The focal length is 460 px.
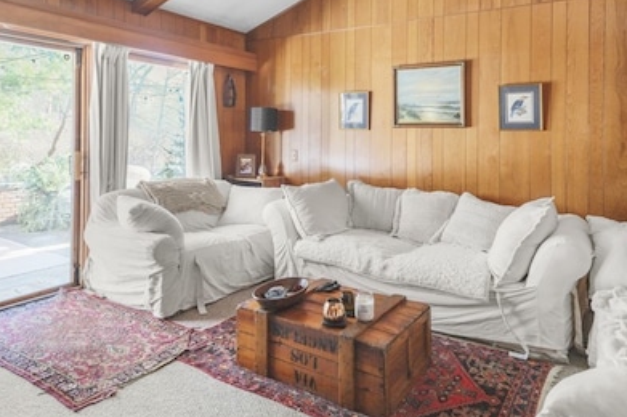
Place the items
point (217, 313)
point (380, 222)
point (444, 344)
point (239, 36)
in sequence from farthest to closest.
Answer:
point (239, 36)
point (380, 222)
point (217, 313)
point (444, 344)

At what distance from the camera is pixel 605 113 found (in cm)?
335

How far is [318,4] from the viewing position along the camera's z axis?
4.74 m

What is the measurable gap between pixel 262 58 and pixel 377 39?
4.90 ft

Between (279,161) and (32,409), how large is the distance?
3428mm

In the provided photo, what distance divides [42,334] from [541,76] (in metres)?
4.09

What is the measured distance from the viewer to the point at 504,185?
12.6 ft

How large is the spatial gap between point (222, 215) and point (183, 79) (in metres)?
1.52

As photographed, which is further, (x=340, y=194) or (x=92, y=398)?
(x=340, y=194)

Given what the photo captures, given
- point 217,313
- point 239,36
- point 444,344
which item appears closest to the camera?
point 444,344

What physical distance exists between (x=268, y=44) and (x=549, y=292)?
3918 mm

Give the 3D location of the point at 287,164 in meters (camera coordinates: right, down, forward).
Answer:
(-0.28, -0.51, 5.20)

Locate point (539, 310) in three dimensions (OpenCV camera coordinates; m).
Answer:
(1.35, 0.60, 2.74)

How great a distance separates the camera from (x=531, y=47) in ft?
11.8

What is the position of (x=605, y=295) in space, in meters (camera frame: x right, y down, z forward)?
(1.63, 0.48, 2.55)

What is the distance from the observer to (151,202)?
3.76 metres

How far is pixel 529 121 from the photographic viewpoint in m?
3.65

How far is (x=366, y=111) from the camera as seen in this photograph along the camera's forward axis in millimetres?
4523

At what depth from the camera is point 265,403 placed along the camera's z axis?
2.35 meters

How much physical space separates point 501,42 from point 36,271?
4.53 metres

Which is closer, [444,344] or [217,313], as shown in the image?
[444,344]

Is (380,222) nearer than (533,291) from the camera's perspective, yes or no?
No

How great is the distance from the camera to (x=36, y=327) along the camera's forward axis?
3263 mm
